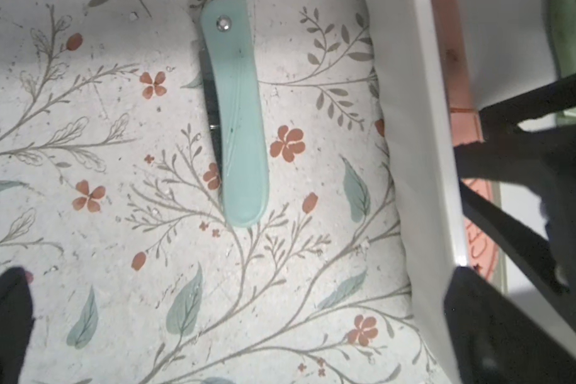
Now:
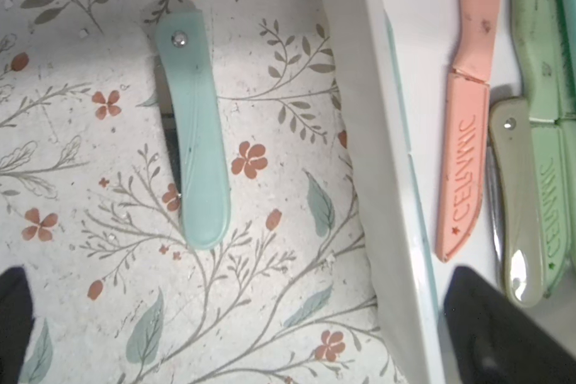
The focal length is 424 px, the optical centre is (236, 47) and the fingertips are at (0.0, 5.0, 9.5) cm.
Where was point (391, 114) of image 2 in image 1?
[433, 101]
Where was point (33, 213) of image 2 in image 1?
[83, 184]
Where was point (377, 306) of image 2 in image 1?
[411, 294]
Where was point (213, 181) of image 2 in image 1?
[253, 163]
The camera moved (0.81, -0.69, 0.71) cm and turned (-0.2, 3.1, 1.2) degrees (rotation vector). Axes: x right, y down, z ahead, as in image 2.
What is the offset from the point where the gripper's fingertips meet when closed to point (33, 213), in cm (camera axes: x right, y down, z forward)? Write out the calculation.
Match in image 1: (83, 184)
Lens distortion: small
Corrected for the turn = (83, 184) rotated by (0.2, -3.1, -1.2) degrees = (60, 189)
Parallax in x = 60 - 33 = 27 px
Pixels from centre = 60 - 236 = -176 px
Depth = (focal length · move right - pixels from centre · move ahead) / parallax = (424 · 0.81 - (-176) · 0.71) / 27 = (343.44 - (-124.96)) / 27 = 468.4 / 27 = 17.3 cm
Right of the camera ≈ -8.3 cm
Down from the camera ≈ 6.3 cm
Offset = (right, down, depth) - fingertips = (-8.3, 6.3, 17.3) - (0.0, 5.0, 9.5) = (-8.3, 1.3, 7.8) cm
If I closed now, would that point be between the fingertips? no
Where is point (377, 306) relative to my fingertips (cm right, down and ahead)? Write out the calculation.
Match in image 1: (411, 294)
Lens distortion: small
Corrected for the turn = (411, 294) rotated by (0.2, -3.1, -1.2) degrees = (389, 284)
Parallax in y = 284 - 306 = -22 px
Pixels from centre = 284 - 47 = 237 px
Depth = (focal length · move down - pixels from centre · move ahead) / parallax = (424 · (-0.69) - 237 · 0.71) / (-22) = (-292.56 - 168.27) / (-22) = -460.83 / (-22) = 20.9 cm
Right of the camera ≈ 7.0 cm
Down from the camera ≈ 11.9 cm
Offset = (right, down, depth) - fingertips = (7.0, 11.9, 20.9) - (0.0, 5.0, 9.5) = (7.0, 6.9, 11.4) cm
If I closed now, would that point be between the fingertips? no
